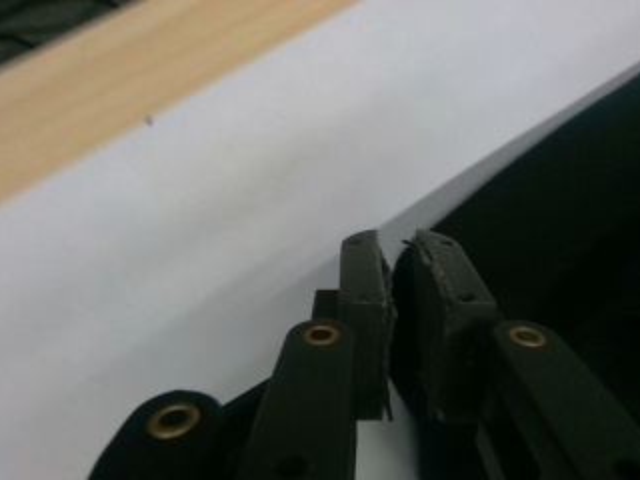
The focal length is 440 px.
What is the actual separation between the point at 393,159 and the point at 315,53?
68mm

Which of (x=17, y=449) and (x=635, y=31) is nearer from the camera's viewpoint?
(x=17, y=449)

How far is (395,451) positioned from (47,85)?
0.251 meters

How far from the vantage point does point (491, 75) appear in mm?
191

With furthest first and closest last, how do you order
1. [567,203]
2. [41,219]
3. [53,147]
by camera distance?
[53,147], [41,219], [567,203]

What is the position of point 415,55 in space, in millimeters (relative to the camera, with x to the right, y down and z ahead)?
(45, -87, 200)

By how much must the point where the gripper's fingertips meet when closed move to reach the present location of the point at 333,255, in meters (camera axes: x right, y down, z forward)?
(-0.014, -0.002, 0.058)

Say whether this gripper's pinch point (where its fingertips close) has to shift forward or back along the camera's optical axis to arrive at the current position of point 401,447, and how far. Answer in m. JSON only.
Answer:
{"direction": "forward", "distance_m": 0.029}

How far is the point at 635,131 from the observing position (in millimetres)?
164

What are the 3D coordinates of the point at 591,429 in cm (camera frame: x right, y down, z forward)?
(3.3, 2.3, 5.0)

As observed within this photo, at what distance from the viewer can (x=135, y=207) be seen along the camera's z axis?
0.187 metres

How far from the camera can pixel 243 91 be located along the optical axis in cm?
20.2

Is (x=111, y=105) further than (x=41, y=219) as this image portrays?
Yes

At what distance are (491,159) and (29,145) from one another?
225 mm

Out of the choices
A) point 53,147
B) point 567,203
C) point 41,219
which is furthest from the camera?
point 53,147

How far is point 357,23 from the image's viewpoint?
21.0cm

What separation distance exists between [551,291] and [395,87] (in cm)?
11.2

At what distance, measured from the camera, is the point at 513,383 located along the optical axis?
0.062 m

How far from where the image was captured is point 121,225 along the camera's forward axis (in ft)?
0.607

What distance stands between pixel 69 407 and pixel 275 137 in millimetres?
129

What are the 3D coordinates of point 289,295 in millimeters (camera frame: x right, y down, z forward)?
(-11, 21, 167)

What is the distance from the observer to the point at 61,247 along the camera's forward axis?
0.605 feet

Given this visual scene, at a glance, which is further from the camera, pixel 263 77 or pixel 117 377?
pixel 263 77

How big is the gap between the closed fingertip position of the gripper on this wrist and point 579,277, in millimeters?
71

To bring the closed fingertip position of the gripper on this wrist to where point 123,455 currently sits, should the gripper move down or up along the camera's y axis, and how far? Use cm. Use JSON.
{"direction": "down", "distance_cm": 1.8}

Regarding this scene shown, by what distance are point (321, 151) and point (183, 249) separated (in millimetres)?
69

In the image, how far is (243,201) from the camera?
0.599 feet
